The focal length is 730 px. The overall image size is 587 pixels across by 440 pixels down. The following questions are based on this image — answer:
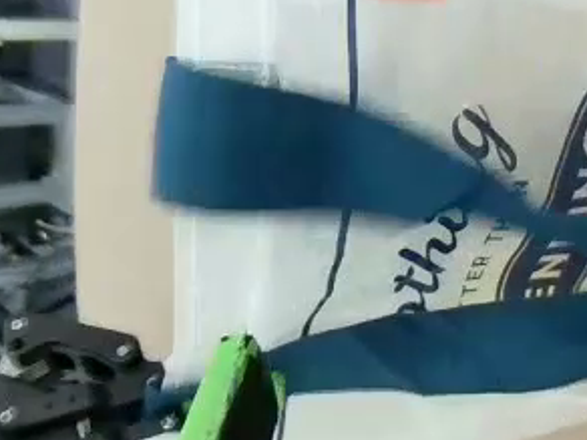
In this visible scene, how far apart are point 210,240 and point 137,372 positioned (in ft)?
0.264

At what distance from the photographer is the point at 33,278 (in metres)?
2.443

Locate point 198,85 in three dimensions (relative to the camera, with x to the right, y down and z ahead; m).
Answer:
(-0.025, -0.035, 0.188)

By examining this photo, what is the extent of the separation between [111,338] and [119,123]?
539mm

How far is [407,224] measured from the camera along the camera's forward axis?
0.238 metres

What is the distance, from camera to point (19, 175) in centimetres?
265.5

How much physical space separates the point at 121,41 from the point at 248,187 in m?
0.606

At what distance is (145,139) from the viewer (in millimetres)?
747

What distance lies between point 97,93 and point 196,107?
2.156ft

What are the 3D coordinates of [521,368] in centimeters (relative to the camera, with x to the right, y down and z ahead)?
(9.1, 6.1, 28.2)

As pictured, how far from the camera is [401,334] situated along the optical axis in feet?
0.858

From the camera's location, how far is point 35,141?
267.2cm

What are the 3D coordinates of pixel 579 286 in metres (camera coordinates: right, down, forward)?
(0.121, 0.030, 0.293)

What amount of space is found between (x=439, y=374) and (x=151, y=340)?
563 mm

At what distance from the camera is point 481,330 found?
275mm

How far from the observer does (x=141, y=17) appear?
28.46 inches

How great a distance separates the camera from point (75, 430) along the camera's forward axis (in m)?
0.246
